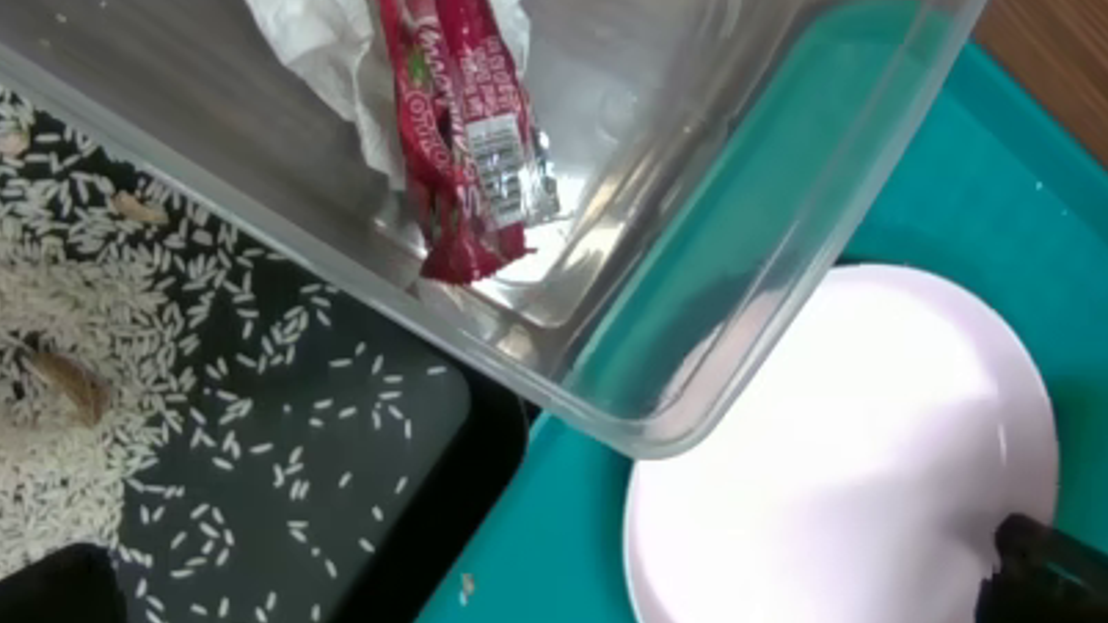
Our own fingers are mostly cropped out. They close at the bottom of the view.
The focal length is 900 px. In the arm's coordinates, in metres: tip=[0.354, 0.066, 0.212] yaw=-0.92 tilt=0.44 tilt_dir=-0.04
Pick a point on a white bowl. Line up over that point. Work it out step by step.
White bowl: at (811, 555)
Going straight down, the gripper lands at: (366, 305)
Offset right in the picture ≈ 0.174 m
Offset up in the picture ≈ -0.108 m
Picture right, in the arm's axes = (cos(yaw), sin(yaw)) = (cos(-0.92), sin(-0.92)) = (0.606, -0.796)
Picture up, in the arm's axes = (-sin(yaw), cos(yaw)) = (0.796, 0.606)
Move = offset right × picture right + offset up × picture up = 0.174 × (0.606, -0.796) + (-0.108) × (0.796, 0.606) = (0.019, -0.204) m
Target = tip + move = (0.354, 0.066) + (0.019, -0.204) = (0.373, -0.138) m
Distance to move = √(0.019² + (-0.204)²) = 0.205 m
Lined up before moving (within 0.02 m)? 0.205 ≥ 0.02, so no
